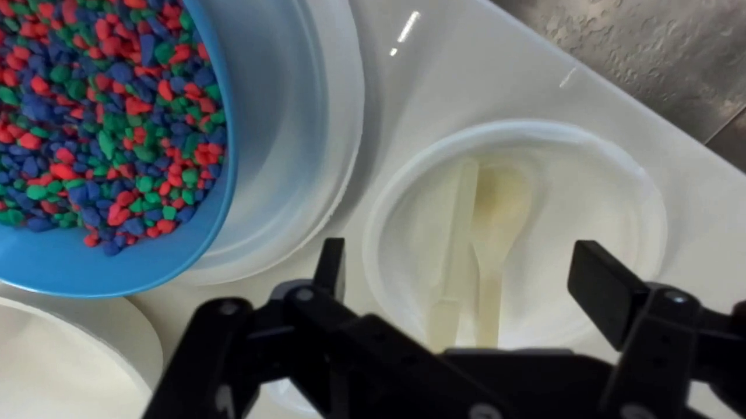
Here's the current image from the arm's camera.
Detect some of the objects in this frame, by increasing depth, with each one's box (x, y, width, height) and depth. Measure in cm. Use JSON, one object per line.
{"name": "colored gravel", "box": [0, 0, 227, 255], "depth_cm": 17.4}
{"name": "white plate", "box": [177, 0, 187, 285], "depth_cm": 19.2}
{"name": "blue bowl", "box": [0, 0, 238, 298], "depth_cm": 19.7}
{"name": "white plate", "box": [363, 120, 304, 228], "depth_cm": 21.1}
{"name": "white plastic spoon", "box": [471, 166, 61, 181], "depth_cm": 21.8}
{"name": "white plate", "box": [0, 285, 163, 134], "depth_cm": 30.7}

